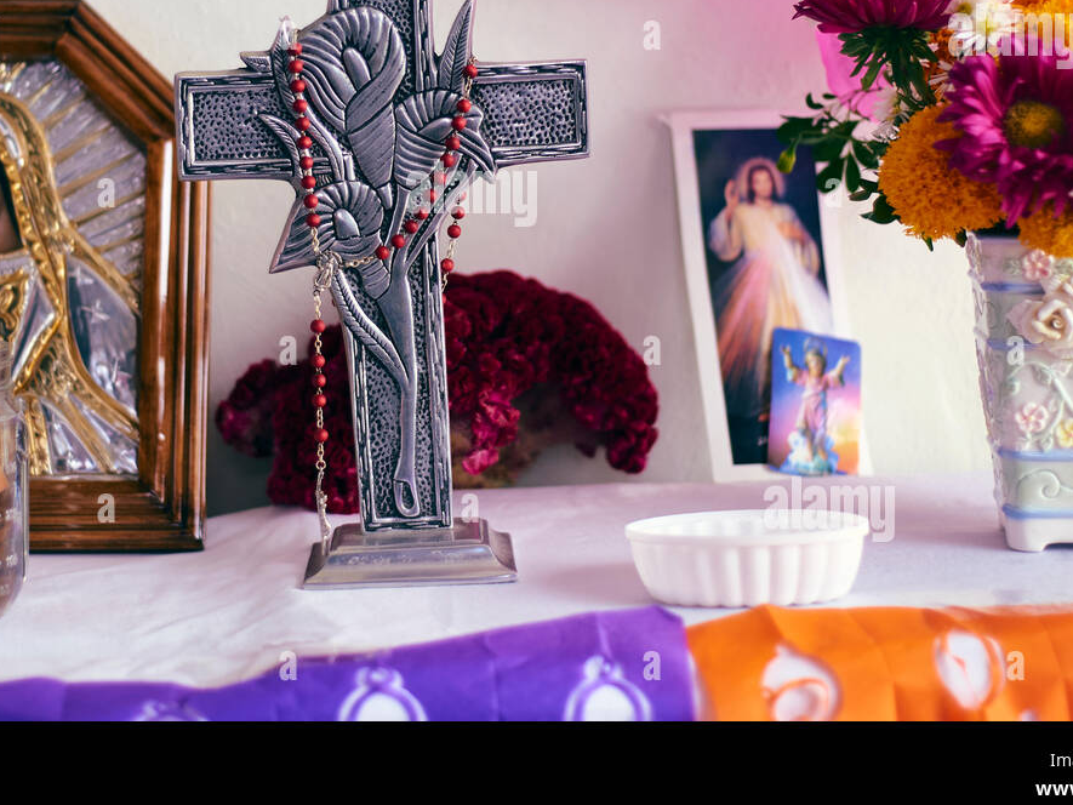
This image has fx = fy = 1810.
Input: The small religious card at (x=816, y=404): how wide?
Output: about 5.3 centimeters
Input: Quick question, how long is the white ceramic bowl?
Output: about 10.4 centimeters
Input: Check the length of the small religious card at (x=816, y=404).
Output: about 8.6 centimeters
